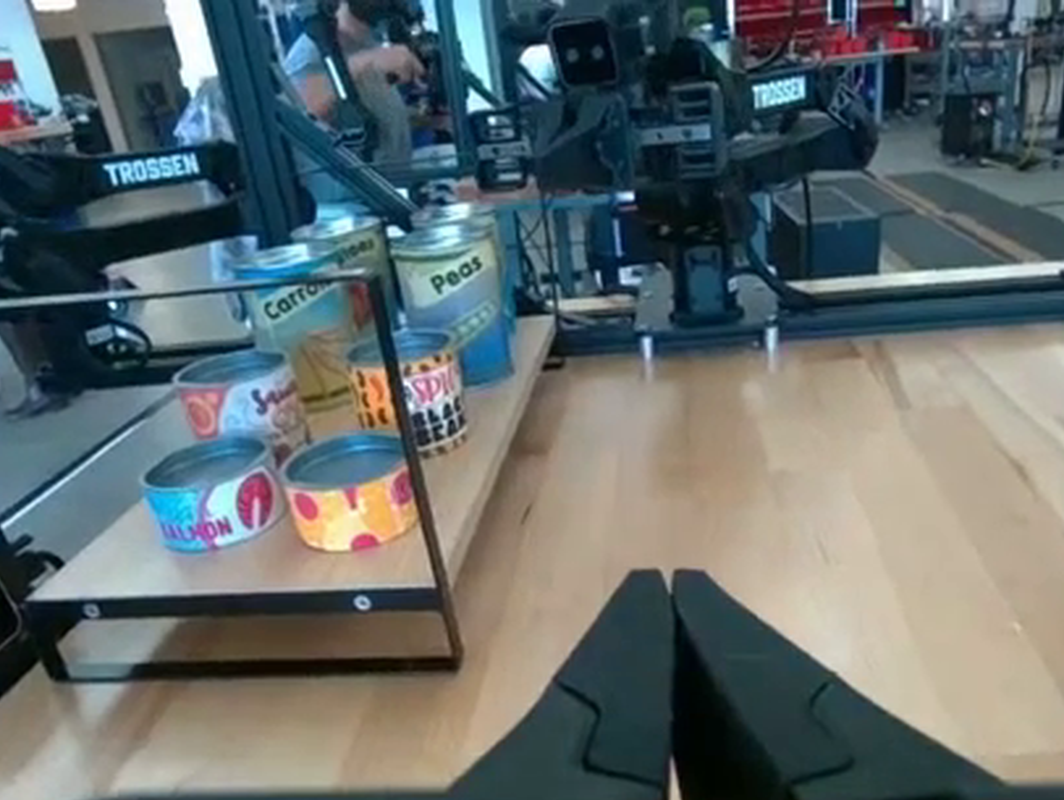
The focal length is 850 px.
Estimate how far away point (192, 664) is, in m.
0.405
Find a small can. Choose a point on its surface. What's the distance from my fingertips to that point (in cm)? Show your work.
Where the fingertips would meet: pixel (682, 612), depth ≈ 10.9 cm
Small can: pixel (213, 483), depth ≈ 40.7 cm
Ahead = object depth - fingertip depth = 40.7 - 10.9 = 29.8 cm
Right of the fingertips ≈ -19.6 cm
Down from the fingertips ≈ -1.0 cm
Distance = sqrt(ahead^2 + right^2 + down^2) = sqrt(29.8^2 + (-19.6)^2 + (-1.0)^2) = 35.7 cm
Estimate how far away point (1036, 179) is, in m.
4.897
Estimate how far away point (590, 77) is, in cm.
57.2
